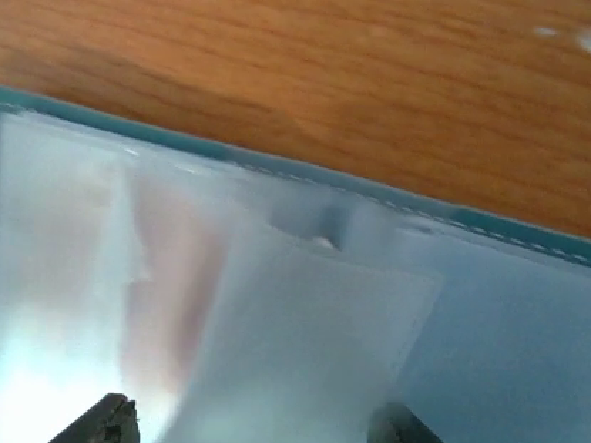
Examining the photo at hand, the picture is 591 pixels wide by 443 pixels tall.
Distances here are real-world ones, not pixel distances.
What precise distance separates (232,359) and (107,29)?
0.240 feet

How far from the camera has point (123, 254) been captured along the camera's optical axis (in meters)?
0.119

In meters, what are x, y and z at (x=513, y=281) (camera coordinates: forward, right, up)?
(0.095, 0.036, -0.010)

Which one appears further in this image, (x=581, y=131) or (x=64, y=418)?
(x=64, y=418)

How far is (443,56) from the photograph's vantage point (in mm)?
95

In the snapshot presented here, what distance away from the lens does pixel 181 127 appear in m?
0.112

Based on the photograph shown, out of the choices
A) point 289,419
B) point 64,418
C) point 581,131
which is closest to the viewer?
point 581,131

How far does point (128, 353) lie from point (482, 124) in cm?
8.7

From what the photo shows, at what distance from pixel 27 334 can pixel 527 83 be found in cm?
12.2

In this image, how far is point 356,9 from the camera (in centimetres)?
9.8

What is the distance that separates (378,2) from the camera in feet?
0.316

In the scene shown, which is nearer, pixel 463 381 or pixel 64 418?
pixel 463 381

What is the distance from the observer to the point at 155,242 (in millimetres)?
115

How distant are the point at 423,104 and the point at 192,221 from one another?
0.049 m

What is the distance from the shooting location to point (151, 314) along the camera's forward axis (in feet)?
0.389

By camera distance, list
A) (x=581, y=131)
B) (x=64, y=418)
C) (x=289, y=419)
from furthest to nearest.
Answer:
(x=64, y=418)
(x=289, y=419)
(x=581, y=131)

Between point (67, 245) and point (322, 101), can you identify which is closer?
point (322, 101)

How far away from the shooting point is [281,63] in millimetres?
103

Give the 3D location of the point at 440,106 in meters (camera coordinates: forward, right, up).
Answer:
(0.096, 0.024, 0.019)

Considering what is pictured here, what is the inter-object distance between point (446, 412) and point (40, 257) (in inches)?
3.74

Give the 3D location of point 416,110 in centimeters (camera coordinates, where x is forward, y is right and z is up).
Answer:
(9.7, 2.0, 1.9)

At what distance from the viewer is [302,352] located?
10.9 cm

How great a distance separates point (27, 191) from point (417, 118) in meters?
0.089
